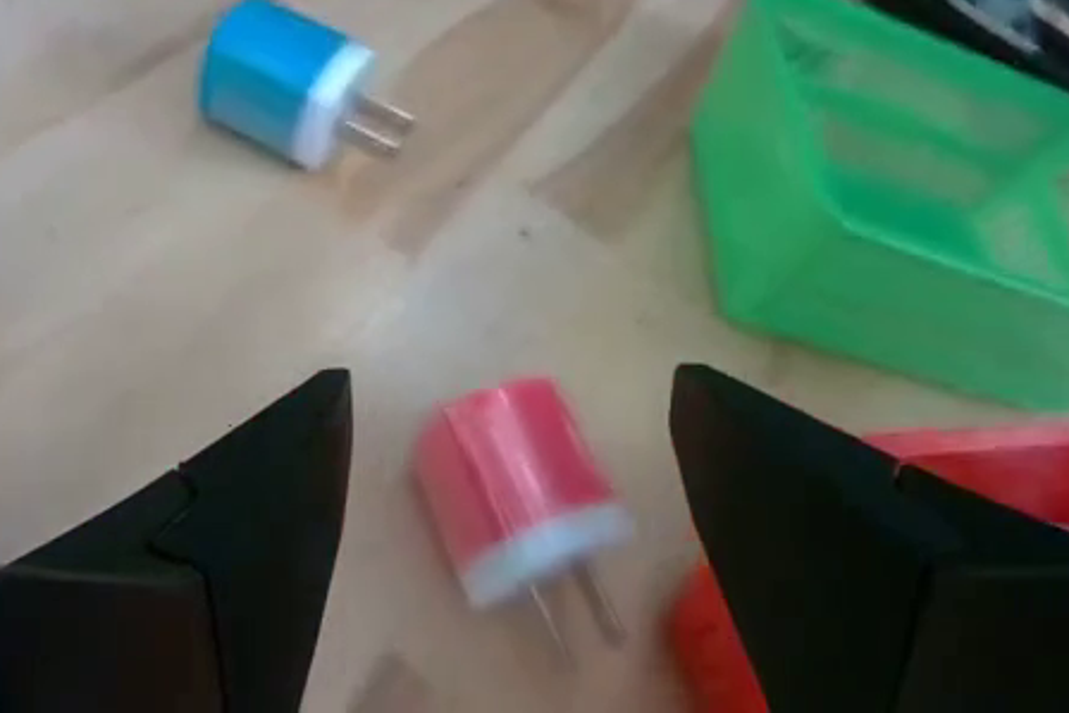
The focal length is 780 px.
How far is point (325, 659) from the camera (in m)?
0.139
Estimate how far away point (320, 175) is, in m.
0.205
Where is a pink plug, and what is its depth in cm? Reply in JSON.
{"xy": [526, 509], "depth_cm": 13.9}
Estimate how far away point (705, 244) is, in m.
0.242
